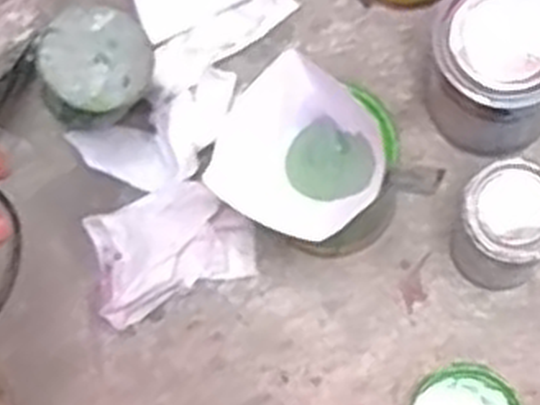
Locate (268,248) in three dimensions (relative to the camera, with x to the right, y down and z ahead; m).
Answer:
(0.000, 0.036, 0.822)

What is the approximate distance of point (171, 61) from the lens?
0.855 metres

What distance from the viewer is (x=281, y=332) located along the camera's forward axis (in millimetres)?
815

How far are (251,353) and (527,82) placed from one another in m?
0.300

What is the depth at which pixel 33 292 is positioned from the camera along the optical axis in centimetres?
83.5

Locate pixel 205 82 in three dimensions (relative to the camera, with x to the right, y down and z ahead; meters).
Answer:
(-0.052, -0.099, 0.851)

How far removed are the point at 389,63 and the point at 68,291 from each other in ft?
1.056

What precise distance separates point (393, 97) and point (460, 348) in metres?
0.212

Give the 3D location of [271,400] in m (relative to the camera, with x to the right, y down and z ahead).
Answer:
(0.002, 0.154, 0.807)

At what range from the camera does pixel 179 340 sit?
819mm

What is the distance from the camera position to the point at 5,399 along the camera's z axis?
800 mm

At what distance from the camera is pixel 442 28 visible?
73.4 centimetres

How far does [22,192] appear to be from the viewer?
85.8cm

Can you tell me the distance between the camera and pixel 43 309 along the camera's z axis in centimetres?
83.0

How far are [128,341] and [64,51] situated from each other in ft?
0.773

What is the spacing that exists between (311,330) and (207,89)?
0.704ft

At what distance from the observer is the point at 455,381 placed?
2.596 ft
